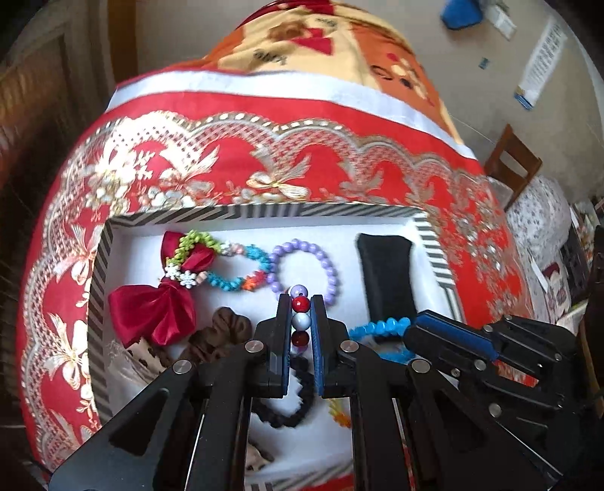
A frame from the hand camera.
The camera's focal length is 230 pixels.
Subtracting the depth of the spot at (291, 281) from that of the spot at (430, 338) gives -10.0 cm.
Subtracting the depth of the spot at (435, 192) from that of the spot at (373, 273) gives -12.2 cm.
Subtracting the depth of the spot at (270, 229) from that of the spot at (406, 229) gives 4.6 cm.
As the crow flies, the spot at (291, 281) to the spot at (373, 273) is 7.4 cm.
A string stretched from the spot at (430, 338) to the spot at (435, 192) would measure 30.1 cm.
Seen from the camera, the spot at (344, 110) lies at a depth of 28.3 cm.
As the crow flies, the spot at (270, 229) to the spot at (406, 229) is 16.7 cm.
